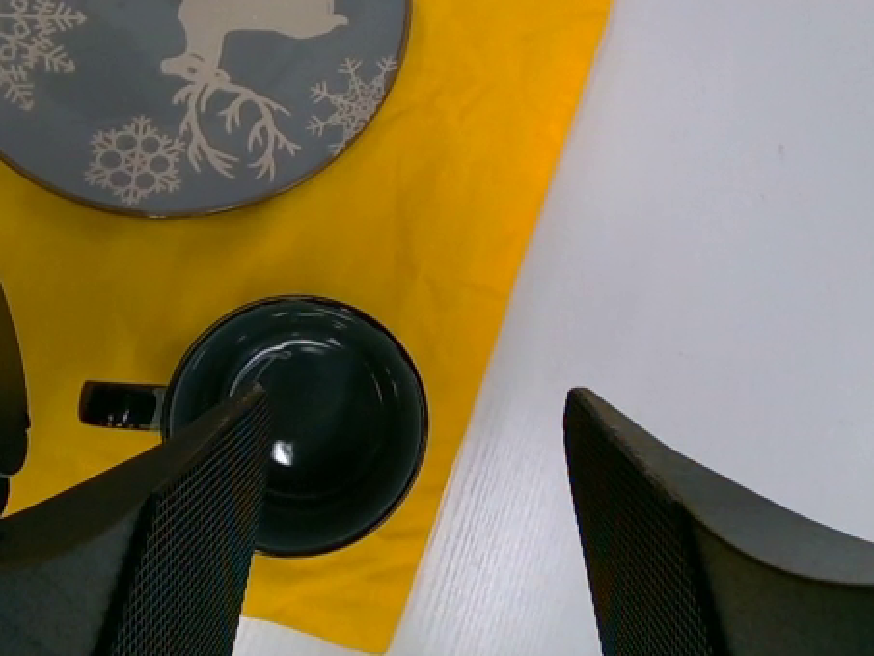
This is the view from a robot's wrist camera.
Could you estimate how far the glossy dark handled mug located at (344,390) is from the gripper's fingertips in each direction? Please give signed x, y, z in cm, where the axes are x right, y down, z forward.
(-3.3, 1.6, 18.1)

